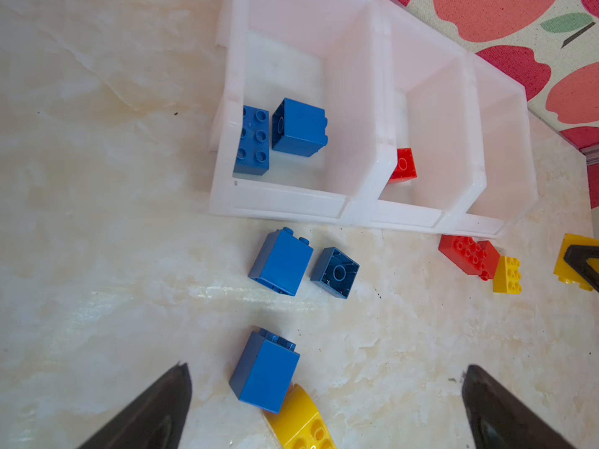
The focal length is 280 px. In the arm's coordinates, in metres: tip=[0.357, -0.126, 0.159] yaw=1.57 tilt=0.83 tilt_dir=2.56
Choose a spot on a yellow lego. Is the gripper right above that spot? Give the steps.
Yellow lego: at (299, 428)
Going straight down, the gripper lands at: (230, 322)
Offset right in the image: about 0.042 m
Offset up in the image: about -0.064 m
Image right, in the arm's axes = (cos(yaw), sin(yaw)) = (cos(1.57), sin(1.57)) = (0.001, 1.000)
Image up, in the arm's axes = (-sin(yaw), cos(yaw)) = (-1.000, 0.001)
Move = offset right * image right + offset up * image up = 0.042 * (0.001, 1.000) + (-0.064) * (-1.000, 0.001) = (0.064, 0.042) m
Goal = tip + move = (0.357, -0.126) + (0.064, 0.042) = (0.421, -0.084) m
Distance to move = sqrt(0.064^2 + 0.042^2) = 0.077 m
Lined up (within 0.02 m)? 0.077 >= 0.02, so no
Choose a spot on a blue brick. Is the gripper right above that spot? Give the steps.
Blue brick: at (285, 253)
Going straight down, the gripper lands at: (230, 322)
Offset right in the image: about 0.031 m
Offset up in the image: about 0.049 m
Image right, in the arm's axes = (cos(yaw), sin(yaw)) = (cos(1.57), sin(1.57)) = (0.001, 1.000)
Image up, in the arm's axes = (-sin(yaw), cos(yaw)) = (-1.000, 0.001)
Move = offset right * image right + offset up * image up = 0.031 * (0.001, 1.000) + 0.049 * (-1.000, 0.001) = (-0.049, 0.031) m
Goal = tip + move = (0.357, -0.126) + (-0.049, 0.031) = (0.308, -0.095) m
Distance to move = sqrt((-0.049)^2 + 0.031^2) = 0.058 m
Lined up (within 0.02 m)? 0.058 >= 0.02, so no
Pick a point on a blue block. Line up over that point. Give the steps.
Blue block: at (269, 360)
Going straight down, the gripper lands at: (230, 322)
Offset right in the image: about 0.020 m
Offset up in the image: about -0.021 m
Image right, in the arm's axes = (cos(yaw), sin(yaw)) = (cos(1.57), sin(1.57)) = (0.001, 1.000)
Image up, in the arm's axes = (-sin(yaw), cos(yaw)) = (-1.000, 0.001)
Move = offset right * image right + offset up * image up = 0.020 * (0.001, 1.000) + (-0.021) * (-1.000, 0.001) = (0.021, 0.020) m
Goal = tip + move = (0.357, -0.126) + (0.021, 0.020) = (0.378, -0.106) m
Distance to move = sqrt(0.021^2 + 0.020^2) = 0.029 m
Lined up already (within 0.02 m)? 0.029 >= 0.02, so no
